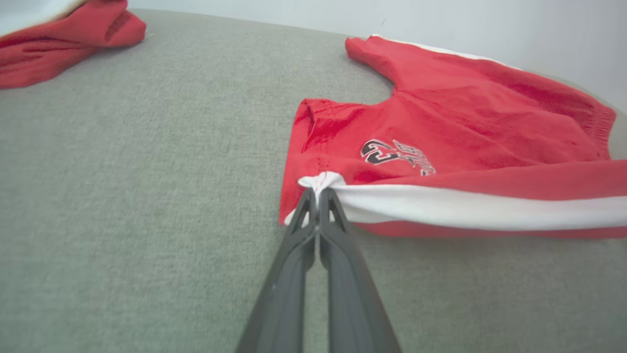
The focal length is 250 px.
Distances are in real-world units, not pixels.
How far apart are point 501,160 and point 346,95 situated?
0.15 metres

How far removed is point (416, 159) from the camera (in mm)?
183

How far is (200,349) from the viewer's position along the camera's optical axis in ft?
0.36

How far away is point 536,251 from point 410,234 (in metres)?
0.10

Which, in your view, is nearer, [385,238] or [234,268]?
[234,268]

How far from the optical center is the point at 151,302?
0.12 meters

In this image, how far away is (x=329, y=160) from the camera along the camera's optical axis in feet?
0.53

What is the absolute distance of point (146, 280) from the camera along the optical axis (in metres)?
0.12

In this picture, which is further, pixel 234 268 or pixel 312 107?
pixel 312 107

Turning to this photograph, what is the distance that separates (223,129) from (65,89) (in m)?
0.14

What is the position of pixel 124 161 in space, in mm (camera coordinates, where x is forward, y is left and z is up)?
(160, 124, 10)

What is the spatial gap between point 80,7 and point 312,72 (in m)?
0.21

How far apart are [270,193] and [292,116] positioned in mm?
81

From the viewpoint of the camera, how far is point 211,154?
6.85 inches

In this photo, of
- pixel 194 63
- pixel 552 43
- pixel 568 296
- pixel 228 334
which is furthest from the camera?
pixel 552 43

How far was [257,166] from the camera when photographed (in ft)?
0.57

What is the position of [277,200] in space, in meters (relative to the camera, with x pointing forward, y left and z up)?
(0.160, 0.023, -0.016)

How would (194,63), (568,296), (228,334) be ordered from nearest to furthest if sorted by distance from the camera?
1. (228,334)
2. (568,296)
3. (194,63)

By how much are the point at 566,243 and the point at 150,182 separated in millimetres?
305

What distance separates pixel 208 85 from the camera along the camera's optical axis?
22.4 centimetres

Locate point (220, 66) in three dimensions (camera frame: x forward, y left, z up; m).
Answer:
(0.251, 0.092, 0.110)

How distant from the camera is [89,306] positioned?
11.2cm

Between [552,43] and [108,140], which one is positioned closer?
[108,140]
